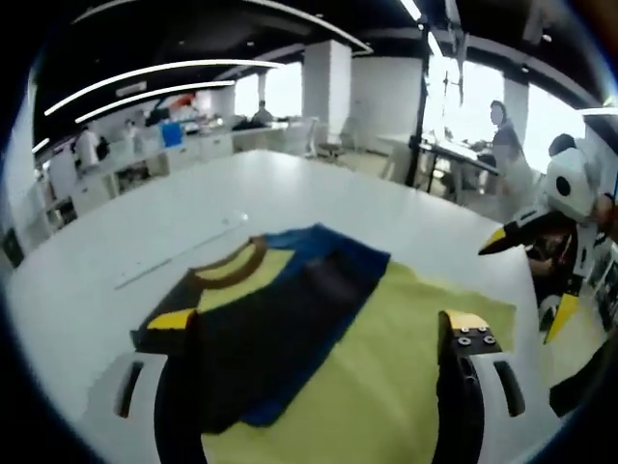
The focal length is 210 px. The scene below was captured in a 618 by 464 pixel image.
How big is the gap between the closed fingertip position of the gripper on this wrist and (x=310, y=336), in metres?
0.087

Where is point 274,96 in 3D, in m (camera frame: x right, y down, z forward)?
(-1.150, -3.584, 4.731)

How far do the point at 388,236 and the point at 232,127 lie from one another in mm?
2671

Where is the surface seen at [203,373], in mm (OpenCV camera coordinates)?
(-108, 139, 135)

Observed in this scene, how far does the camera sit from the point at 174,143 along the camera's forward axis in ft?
5.491

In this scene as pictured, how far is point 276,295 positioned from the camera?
0.766 feet

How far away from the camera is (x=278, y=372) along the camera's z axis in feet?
0.494

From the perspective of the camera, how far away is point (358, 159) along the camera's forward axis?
13.590 ft

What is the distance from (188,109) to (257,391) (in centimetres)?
635.4

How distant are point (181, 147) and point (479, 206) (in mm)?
2835

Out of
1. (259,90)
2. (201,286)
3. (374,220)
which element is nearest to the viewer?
(201,286)

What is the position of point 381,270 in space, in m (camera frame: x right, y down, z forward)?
(0.090, 0.059, 0.271)

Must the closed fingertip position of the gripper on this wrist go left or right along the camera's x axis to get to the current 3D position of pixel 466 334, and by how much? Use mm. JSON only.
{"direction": "right", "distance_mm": 74}

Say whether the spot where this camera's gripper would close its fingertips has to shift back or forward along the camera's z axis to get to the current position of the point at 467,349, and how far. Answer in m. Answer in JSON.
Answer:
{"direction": "back", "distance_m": 0.065}

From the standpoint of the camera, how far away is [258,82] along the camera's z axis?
475.6cm

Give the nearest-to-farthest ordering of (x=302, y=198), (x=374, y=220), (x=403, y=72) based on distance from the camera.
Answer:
(x=374, y=220) < (x=302, y=198) < (x=403, y=72)

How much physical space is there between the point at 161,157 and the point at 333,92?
3434mm

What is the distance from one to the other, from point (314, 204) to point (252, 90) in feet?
20.640

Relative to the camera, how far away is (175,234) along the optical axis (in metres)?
0.336

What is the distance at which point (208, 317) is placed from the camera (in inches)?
7.68

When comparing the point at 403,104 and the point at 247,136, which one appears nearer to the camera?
the point at 247,136

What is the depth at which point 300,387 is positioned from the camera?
0.140 metres

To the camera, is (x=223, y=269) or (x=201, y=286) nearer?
(x=201, y=286)

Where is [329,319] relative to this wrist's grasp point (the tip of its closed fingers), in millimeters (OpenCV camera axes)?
(17, 49, 82)

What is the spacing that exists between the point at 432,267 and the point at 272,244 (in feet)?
0.840

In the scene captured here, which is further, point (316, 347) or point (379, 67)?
point (379, 67)

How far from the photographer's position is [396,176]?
7.059 ft
